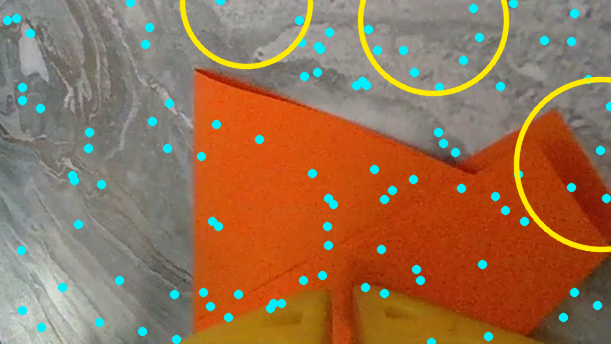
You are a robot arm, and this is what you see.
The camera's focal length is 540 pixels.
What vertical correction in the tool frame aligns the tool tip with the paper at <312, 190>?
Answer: 0.7 inches up.
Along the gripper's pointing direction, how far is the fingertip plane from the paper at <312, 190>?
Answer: 0.4 inches.
